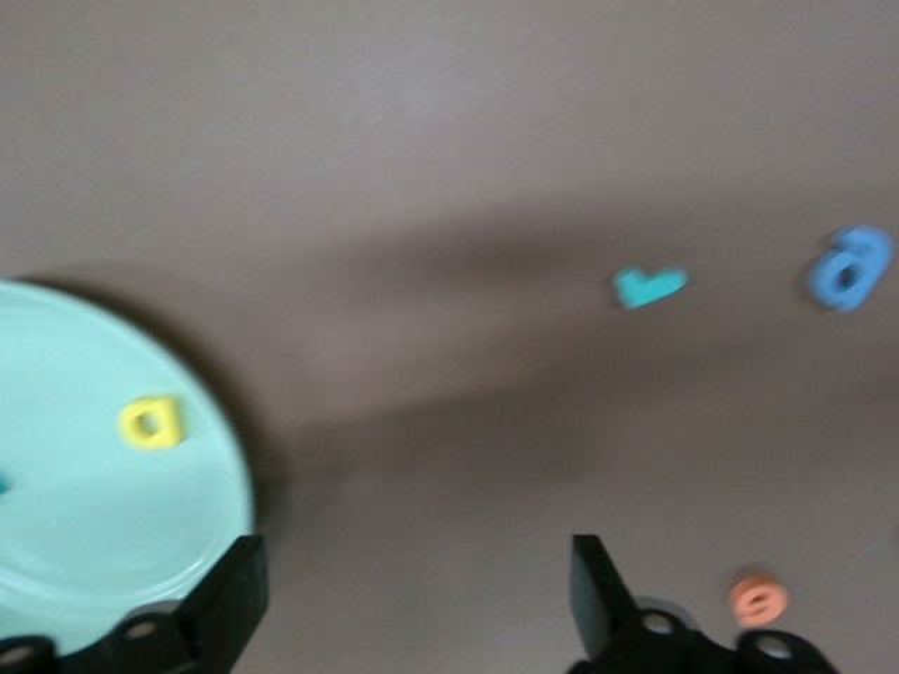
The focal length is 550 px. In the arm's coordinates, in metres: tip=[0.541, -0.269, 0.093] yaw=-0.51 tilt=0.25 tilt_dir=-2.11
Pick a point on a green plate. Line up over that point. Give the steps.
Green plate: pixel (114, 525)
Where the gripper would land: (432, 405)
Error right in the picture ≈ -0.161 m
Error up in the picture ≈ -0.058 m
Picture right, in the arm's axes = (cos(yaw), sin(yaw)) = (cos(-0.51), sin(-0.51)) = (0.873, -0.488)
Picture up, in the arm's axes = (-sin(yaw), cos(yaw)) = (0.488, 0.873)
Move = error right × picture right + error up × picture up = -0.161 × (0.873, -0.488) + (-0.058) × (0.488, 0.873) = (-0.169, 0.028) m
Goal = tip + move = (0.541, -0.269) + (-0.169, 0.028) = (0.372, -0.241) m
Distance to move = √((-0.169)² + 0.028²) = 0.171 m
Lined up before the move (within 0.02 m)? 0.171 ≥ 0.02, so no
